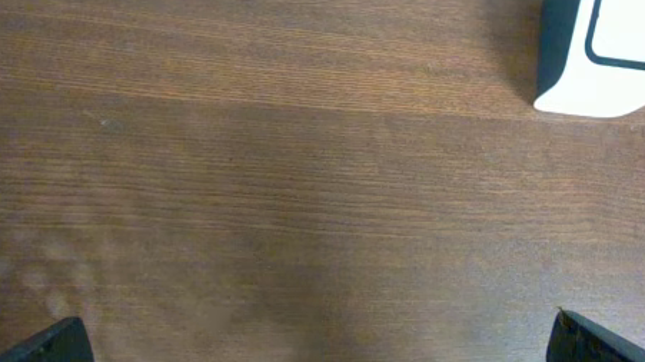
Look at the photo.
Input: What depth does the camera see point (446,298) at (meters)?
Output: 0.394 meters
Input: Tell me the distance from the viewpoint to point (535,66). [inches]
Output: 16.7 inches
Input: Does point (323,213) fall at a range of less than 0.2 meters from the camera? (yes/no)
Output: no
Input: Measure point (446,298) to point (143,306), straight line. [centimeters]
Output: 24.8 centimeters
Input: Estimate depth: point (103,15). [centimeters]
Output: 38.0 centimeters
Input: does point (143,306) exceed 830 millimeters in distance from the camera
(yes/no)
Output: no
